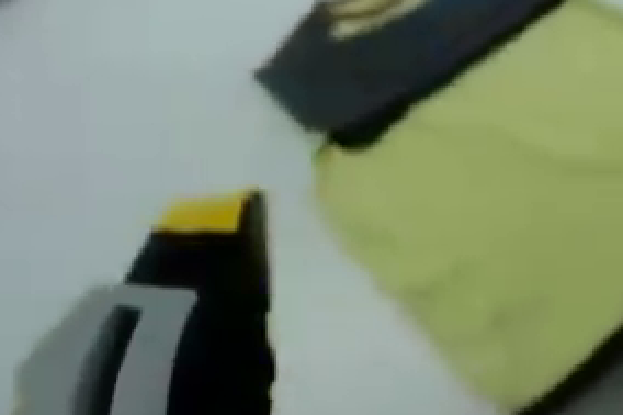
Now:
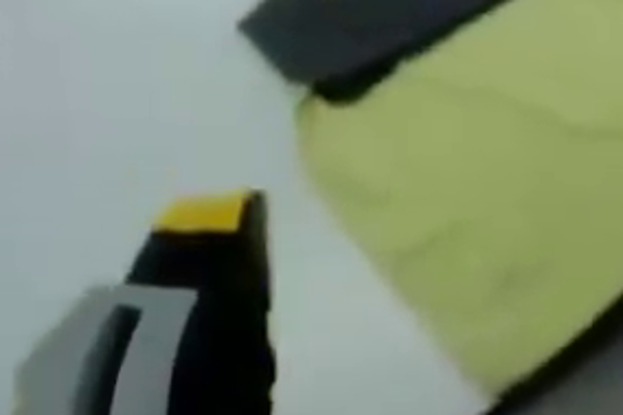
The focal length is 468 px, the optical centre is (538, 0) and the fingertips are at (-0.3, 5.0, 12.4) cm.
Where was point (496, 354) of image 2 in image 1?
[508, 380]
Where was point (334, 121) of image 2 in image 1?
[349, 168]
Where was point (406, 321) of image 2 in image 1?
[419, 352]
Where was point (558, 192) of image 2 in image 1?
[560, 227]
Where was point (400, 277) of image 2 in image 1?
[411, 313]
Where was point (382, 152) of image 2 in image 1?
[394, 197]
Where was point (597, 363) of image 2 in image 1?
[609, 381]
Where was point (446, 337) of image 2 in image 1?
[458, 365]
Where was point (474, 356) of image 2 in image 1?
[487, 381]
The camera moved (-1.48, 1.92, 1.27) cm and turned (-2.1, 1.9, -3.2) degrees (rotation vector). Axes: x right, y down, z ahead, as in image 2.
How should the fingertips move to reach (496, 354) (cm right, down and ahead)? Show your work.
In image 1: (508, 380)
Lens distortion: too large to triangulate
Estimated depth ~ 19.4 cm
Right of the camera ~ -2.2 cm
Down from the camera ~ 18.6 cm
Offset = (right, down, depth) - fingertips = (-2.2, 18.6, 19.4) - (-0.3, 5.0, 12.4) = (-1.9, 13.6, 7.0) cm
Between the fingers? no
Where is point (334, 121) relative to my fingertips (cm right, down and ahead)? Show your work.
In image 1: (349, 168)
Lens distortion: too large to triangulate
Estimated depth ~ 30.9 cm
Right of the camera ~ -14.8 cm
Down from the camera ~ 8.8 cm
Offset = (right, down, depth) - fingertips = (-14.8, 8.8, 30.9) - (-0.3, 5.0, 12.4) = (-14.5, 3.8, 18.5) cm
Between the fingers? no
